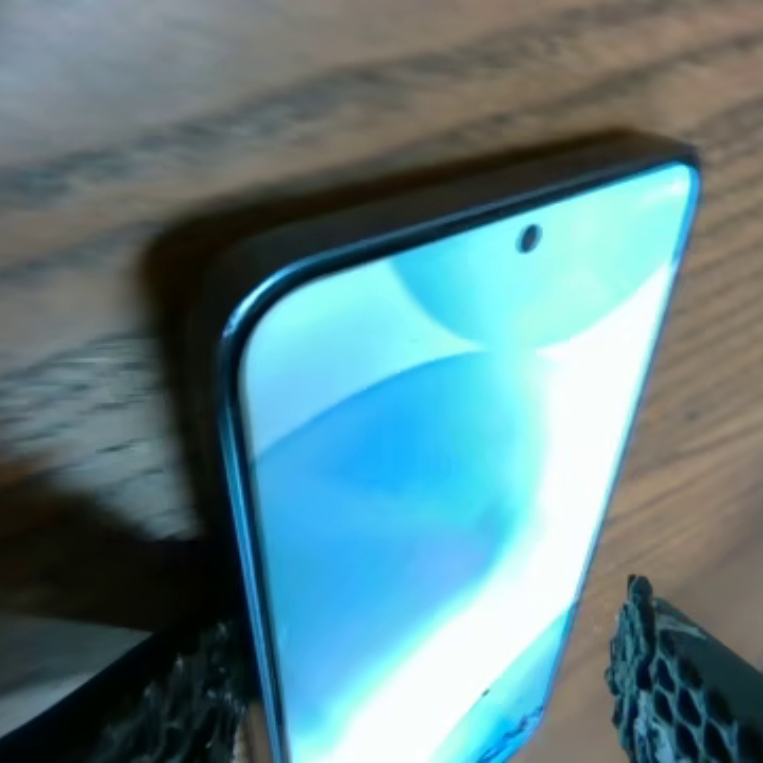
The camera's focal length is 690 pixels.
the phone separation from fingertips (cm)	4
